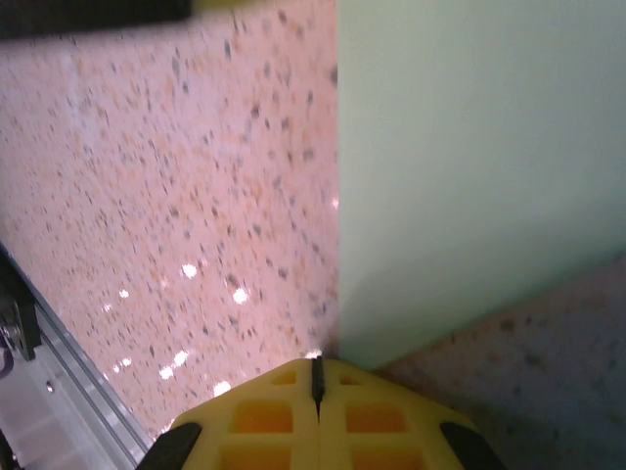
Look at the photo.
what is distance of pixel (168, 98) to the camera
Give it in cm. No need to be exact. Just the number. 10
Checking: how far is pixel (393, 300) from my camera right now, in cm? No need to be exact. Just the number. 8
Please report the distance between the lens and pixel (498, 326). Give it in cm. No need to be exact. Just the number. 6
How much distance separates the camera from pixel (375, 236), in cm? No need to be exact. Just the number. 7
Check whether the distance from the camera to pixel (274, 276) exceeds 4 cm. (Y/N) Y.
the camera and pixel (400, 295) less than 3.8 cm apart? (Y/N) N.
